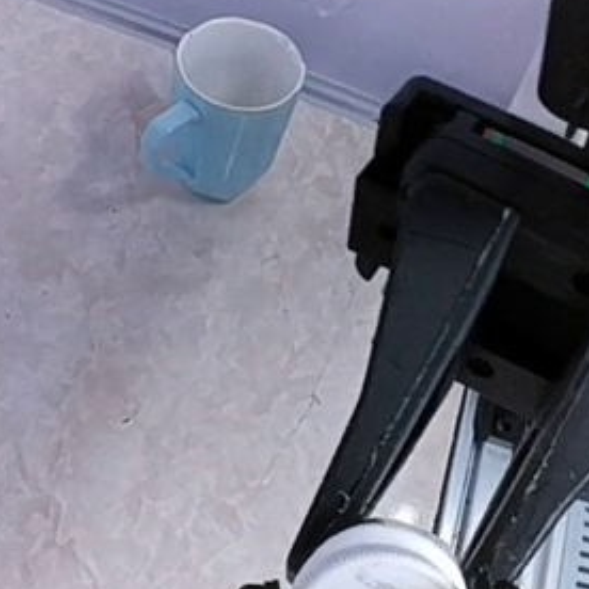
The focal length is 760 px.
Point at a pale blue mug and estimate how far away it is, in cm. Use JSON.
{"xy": [214, 144], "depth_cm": 46.4}
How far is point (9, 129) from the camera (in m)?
0.51
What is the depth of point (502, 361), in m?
0.17
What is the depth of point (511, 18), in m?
0.60
